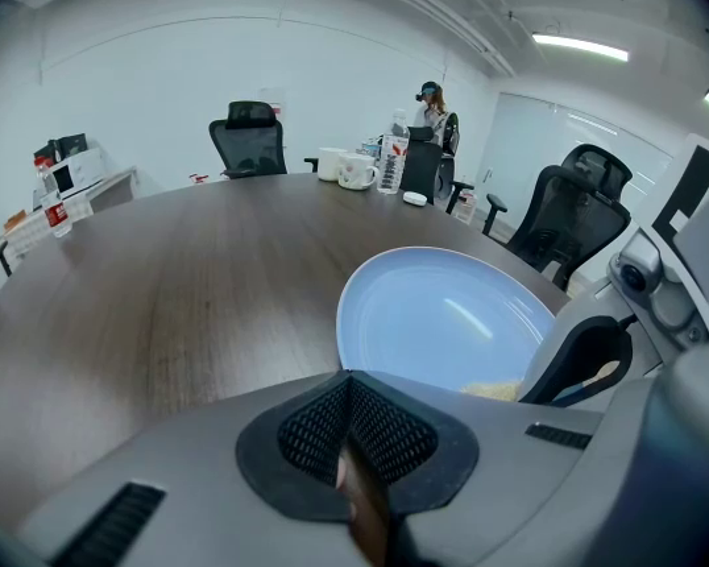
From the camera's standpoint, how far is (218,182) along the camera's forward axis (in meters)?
0.496

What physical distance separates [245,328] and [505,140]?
503.9cm

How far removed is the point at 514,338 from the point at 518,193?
4.330m

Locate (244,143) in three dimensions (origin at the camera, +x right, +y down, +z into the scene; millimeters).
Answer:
(-755, -970, 1090)

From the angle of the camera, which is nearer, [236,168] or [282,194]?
[282,194]

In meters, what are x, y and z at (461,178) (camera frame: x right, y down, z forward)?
(2.109, -2.033, 3.365)

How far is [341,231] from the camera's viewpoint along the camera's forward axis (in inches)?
12.82

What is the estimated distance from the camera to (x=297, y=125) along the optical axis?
79.74 inches

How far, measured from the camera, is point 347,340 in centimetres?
14.9

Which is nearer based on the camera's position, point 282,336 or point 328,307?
point 282,336

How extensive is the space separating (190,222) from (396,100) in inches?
137.18

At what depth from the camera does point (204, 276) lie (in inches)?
8.06

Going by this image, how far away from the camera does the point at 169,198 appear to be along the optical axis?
0.388 metres

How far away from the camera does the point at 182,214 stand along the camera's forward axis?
1.058 ft

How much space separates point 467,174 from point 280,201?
4297mm

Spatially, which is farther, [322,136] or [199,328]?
[322,136]

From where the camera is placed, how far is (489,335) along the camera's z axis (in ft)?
0.625
